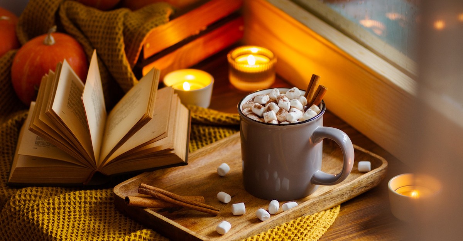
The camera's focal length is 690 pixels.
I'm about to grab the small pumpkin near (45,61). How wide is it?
Somewhere near 0.107 meters.
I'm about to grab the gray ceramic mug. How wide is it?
Somewhere near 0.118 meters.
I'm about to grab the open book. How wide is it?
Somewhere near 0.198 meters.
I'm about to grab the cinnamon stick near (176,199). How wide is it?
Somewhere near 0.009 meters.
